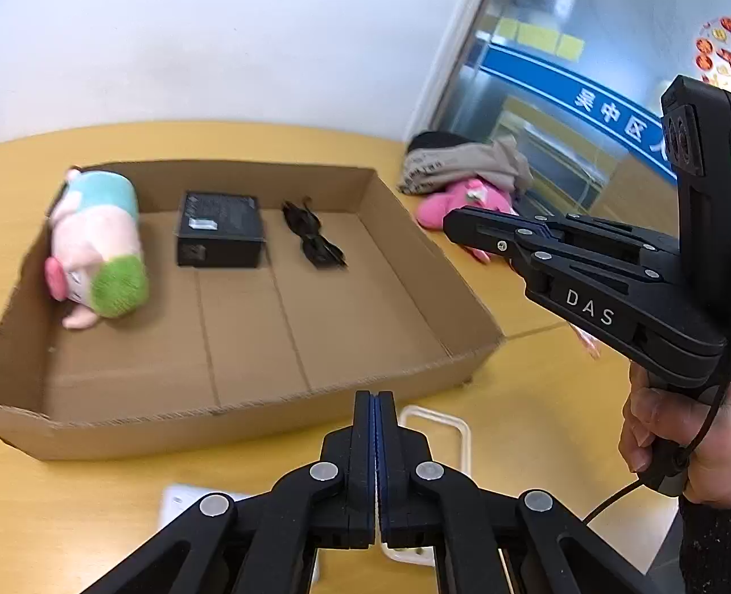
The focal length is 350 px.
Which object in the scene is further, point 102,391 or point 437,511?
point 102,391

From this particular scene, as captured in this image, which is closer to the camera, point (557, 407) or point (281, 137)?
point (557, 407)

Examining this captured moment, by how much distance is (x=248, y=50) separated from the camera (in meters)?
0.691

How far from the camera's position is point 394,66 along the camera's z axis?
88.5 cm

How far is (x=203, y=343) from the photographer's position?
0.988 feet

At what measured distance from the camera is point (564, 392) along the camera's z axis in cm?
41.9

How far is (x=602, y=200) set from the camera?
68.2 cm

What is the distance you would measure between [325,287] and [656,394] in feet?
1.163

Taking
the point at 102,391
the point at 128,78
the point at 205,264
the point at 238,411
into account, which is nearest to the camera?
the point at 238,411

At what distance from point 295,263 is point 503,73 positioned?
0.930 meters

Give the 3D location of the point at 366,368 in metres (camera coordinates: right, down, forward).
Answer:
(0.001, 0.072, 0.346)

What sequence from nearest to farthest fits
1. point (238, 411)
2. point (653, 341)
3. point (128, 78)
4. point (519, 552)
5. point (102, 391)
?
1. point (519, 552)
2. point (653, 341)
3. point (238, 411)
4. point (102, 391)
5. point (128, 78)

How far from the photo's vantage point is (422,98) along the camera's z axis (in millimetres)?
1006

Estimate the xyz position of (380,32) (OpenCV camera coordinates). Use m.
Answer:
(0.041, -0.751, 0.784)

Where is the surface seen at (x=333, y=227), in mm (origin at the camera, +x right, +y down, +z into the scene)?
(-49, -105, 521)

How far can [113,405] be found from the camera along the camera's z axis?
223mm

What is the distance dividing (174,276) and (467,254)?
48.4cm

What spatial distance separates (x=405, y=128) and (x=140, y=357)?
1076 mm

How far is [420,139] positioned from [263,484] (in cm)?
92.9

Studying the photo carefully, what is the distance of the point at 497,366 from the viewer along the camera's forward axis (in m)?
0.416

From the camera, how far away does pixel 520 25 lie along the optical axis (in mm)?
750

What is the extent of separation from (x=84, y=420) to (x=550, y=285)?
32.5 cm
